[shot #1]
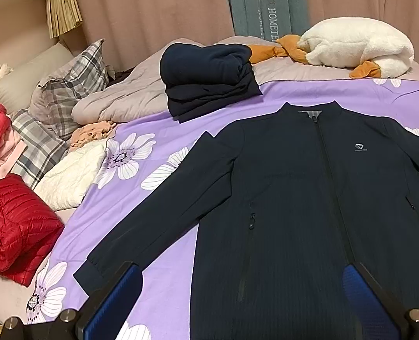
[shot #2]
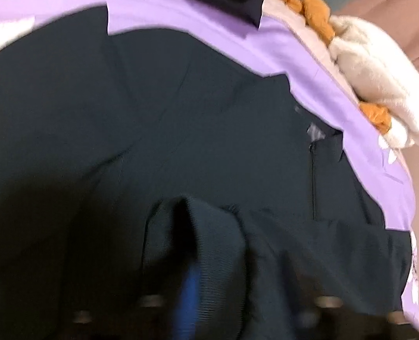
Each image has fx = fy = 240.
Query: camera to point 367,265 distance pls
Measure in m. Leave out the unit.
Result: 0.235
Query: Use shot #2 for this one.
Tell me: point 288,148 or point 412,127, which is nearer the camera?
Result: point 288,148
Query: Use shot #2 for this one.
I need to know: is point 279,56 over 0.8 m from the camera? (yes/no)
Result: No.
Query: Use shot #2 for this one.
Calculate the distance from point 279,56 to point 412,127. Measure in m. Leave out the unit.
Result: 0.480
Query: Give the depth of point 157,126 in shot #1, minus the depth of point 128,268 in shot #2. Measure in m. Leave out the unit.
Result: 0.708
